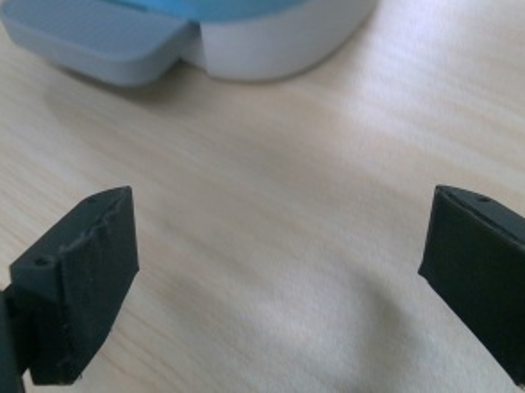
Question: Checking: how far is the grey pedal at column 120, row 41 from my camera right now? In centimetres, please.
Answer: 12.9 centimetres

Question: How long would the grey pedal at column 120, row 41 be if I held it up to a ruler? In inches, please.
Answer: 2.7 inches

